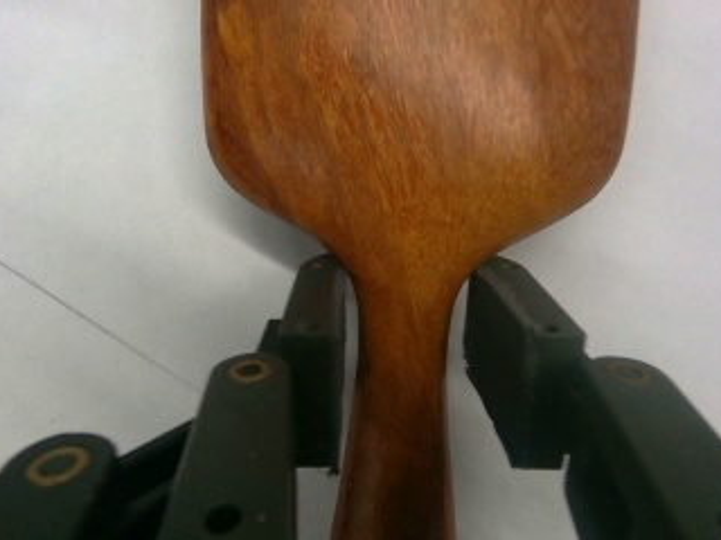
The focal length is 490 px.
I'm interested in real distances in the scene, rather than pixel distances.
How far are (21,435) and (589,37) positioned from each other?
14.8 cm

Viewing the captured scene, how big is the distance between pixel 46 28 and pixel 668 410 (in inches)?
6.43

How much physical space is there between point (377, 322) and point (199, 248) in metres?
0.061

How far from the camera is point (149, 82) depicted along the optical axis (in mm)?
128

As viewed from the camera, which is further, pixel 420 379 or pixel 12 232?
pixel 12 232

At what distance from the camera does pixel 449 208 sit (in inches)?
3.16

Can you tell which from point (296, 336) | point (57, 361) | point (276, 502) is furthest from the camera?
point (57, 361)

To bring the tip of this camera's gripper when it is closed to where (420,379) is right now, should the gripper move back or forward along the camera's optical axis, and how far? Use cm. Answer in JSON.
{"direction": "back", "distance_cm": 2.9}

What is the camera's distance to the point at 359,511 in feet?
0.275

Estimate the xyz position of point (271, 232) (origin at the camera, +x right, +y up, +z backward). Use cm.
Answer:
(-2.2, 0.9, -12.4)

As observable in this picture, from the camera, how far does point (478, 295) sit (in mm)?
87

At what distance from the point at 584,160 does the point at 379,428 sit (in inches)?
2.22

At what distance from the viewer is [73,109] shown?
12.8 centimetres

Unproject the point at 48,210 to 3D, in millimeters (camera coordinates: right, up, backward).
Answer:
(-80, 15, -125)

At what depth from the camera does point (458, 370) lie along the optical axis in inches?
4.04

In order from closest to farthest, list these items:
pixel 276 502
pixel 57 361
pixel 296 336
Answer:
pixel 276 502 → pixel 296 336 → pixel 57 361

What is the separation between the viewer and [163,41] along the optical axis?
130 millimetres

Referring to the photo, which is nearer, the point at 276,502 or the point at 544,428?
the point at 276,502

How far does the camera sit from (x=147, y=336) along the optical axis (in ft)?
0.397

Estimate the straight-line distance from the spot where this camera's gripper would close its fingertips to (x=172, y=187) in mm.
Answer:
65

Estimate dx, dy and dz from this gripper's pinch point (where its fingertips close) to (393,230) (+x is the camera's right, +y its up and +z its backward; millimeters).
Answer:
(-4, 13, 31)

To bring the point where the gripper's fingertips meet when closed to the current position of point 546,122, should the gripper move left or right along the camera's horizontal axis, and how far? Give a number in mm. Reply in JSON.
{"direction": "right", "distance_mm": 21}

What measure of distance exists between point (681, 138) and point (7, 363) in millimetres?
180

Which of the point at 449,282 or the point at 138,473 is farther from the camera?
the point at 449,282

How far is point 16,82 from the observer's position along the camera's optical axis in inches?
5.06

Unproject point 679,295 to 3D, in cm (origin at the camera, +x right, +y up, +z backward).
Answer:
(7.9, -0.6, -12.1)

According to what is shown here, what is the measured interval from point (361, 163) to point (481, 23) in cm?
2.8
